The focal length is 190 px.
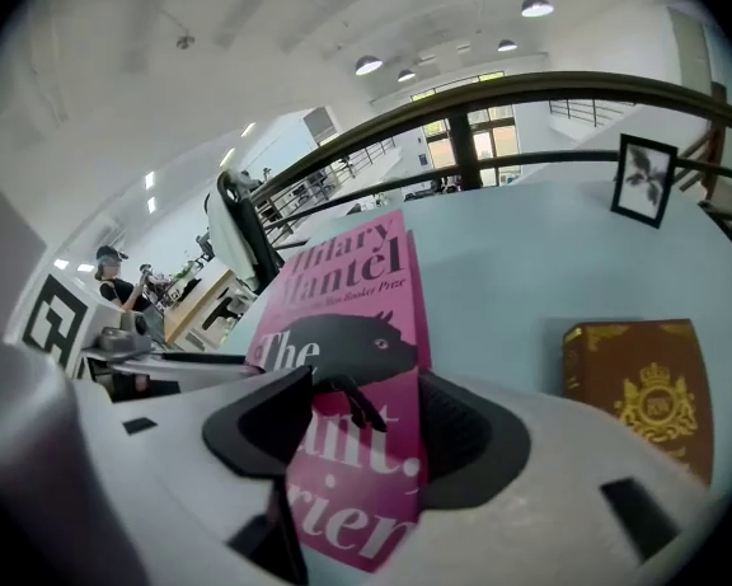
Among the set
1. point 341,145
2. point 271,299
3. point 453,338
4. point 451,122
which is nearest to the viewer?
point 271,299

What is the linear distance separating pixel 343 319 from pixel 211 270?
5.488 feet

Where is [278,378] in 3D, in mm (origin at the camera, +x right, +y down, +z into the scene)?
(-43, 44, 88)

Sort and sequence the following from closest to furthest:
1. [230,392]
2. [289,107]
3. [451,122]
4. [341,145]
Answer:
1. [230,392]
2. [451,122]
3. [341,145]
4. [289,107]

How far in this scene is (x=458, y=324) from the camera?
236 mm

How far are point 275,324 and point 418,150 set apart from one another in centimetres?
794.3

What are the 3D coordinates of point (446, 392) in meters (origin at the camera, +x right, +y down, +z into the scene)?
(0.036, 0.045, 0.078)

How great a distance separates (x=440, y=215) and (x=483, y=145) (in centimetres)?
731.4

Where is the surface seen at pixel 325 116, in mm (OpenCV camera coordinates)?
(-1077, -4737, 3846)

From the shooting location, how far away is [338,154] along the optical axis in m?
0.598

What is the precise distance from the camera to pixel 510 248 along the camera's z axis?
0.889ft

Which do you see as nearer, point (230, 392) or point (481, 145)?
point (230, 392)

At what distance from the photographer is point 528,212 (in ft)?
0.981

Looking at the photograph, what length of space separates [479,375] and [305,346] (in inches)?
7.16

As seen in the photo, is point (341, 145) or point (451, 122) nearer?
point (451, 122)

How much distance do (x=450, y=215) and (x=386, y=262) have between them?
0.359m

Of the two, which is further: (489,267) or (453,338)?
(489,267)

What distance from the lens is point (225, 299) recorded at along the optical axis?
3.314 ft

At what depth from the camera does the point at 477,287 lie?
10.13 inches

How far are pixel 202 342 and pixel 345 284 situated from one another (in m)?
2.309

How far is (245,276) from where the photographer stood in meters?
0.795

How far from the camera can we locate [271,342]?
153mm

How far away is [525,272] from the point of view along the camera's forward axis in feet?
0.761
